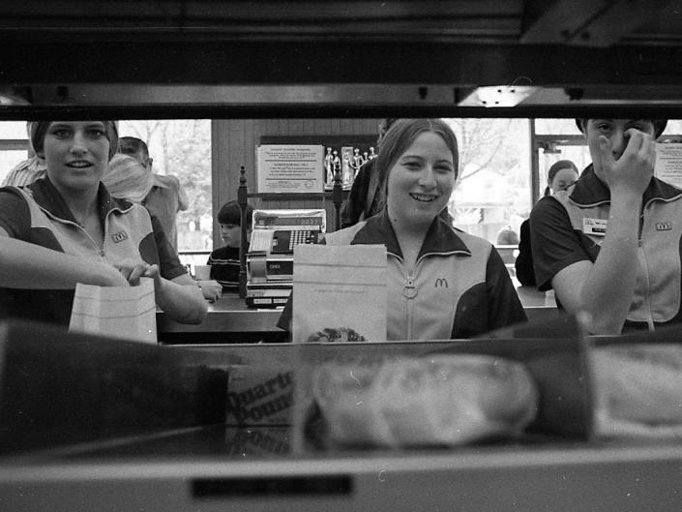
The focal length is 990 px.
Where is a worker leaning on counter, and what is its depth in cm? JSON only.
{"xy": [428, 243], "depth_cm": 235.0}
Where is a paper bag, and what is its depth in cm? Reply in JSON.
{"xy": [339, 293], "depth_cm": 182.7}
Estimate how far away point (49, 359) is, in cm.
124.7
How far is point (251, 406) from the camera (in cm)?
166.5
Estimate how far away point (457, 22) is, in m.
1.492
